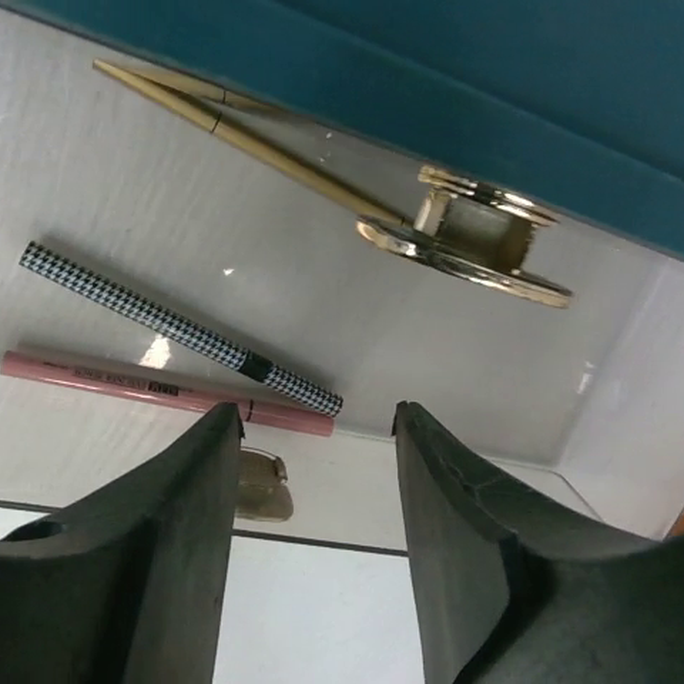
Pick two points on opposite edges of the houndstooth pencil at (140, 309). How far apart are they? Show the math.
Real size ≈ 13.1 cm
Opposite edges: (25, 252), (339, 407)
Apparent size = √((339 - 25)² + (407 - 252)²) = 350 px
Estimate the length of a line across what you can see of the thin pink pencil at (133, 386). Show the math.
Real size ≈ 12.8 cm
Opposite edges: (2, 362), (333, 425)
Apparent size = √((333 - 2)² + (425 - 362)²) = 337 px
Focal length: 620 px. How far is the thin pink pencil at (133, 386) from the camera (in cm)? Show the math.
Depth = focal length · real size / apparent size = 620 · 12.8 / 337 = 23.5 cm
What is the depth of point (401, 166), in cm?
23.1
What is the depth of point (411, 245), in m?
0.098
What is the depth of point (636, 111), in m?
0.068
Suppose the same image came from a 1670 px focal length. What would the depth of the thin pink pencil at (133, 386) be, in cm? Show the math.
Depth = focal length · real size / apparent size = 1670 · 12.8 / 337 = 63.4 cm
